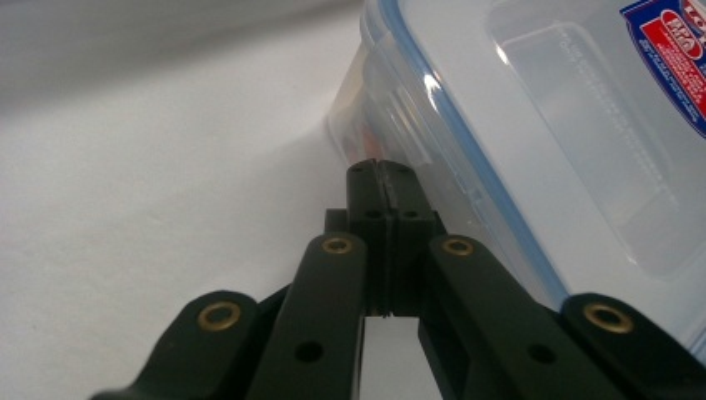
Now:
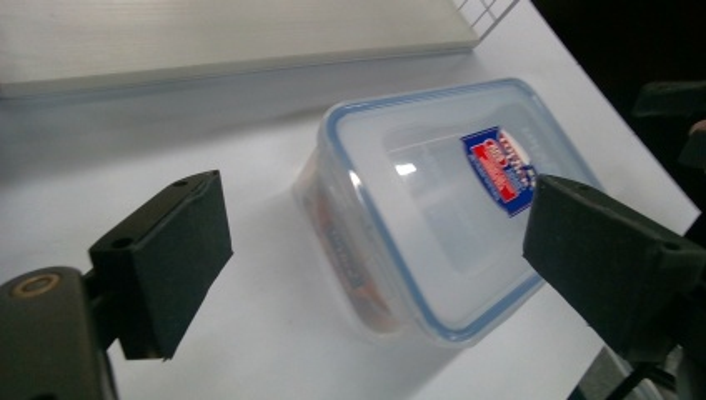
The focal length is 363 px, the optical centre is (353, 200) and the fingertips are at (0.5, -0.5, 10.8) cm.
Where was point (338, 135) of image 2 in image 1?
[404, 17]
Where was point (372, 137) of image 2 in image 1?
[464, 16]
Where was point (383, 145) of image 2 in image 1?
[487, 30]
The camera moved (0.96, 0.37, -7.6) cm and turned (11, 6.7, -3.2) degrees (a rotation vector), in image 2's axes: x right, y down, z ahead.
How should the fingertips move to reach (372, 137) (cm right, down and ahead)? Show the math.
In image 1: (464, 16)
Lens distortion: small
Without the rotation = (464, 16) rotated by (-11, -6.7, 3.2) degrees = (420, 105)
Disparity in x = 420 − 372 = 48 px
Pixels from centre = 420 − 353 = 67 px
Depth = (focal length × move right − pixels from centre × move ahead) ÷ disparity = (363 × 0.96 − 67 × (-7.6)) ÷ 48 = (348.48 − (-509.2)) ÷ 48 = 857.68 ÷ 48 = 17.9 cm
Right of the camera = (x − centre x) × depth ÷ focal length = (372 − 353) × 17.9 ÷ 363 = 0.9 cm
Down from the camera = (y − centre y) × depth ÷ focal length = (137 − 200) × 17.9 ÷ 363 = -3.1 cm
From the fingertips = (right, down, depth) − fingertips = (0.9, -3.1, 17.9) − (0.5, -0.5, 10.8) = (0.4, -2.6, 7.1) cm
Is that point where the fingertips would close? no
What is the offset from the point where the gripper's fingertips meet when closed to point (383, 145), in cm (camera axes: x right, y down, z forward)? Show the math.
In image 1: (487, 30)
Lens distortion: small
Without the rotation = (487, 30) rotated by (-11, -6.7, 3.2) degrees = (440, 119)
Disparity in x = 440 − 383 = 57 px
Pixels from centre = 440 − 353 = 87 px
Depth = (focal length × move right − pixels from centre × move ahead) ÷ disparity = (363 × 0.96 − 87 × (-7.6)) ÷ 57 = (348.48 − (-661.2)) ÷ 57 = 1009.68 ÷ 57 = 17.7 cm
Right of the camera = (x − centre x) × depth ÷ focal length = (383 − 353) × 17.7 ÷ 363 = 1.5 cm
Down from the camera = (y − centre y) × depth ÷ focal length = (145 − 200) × 17.7 ÷ 363 = -2.7 cm
From the fingertips = (right, down, depth) − fingertips = (1.5, -2.7, 17.7) − (0.5, -0.5, 10.8) = (1.0, -2.2, 6.9) cm
Is that point where the fingertips would close? no
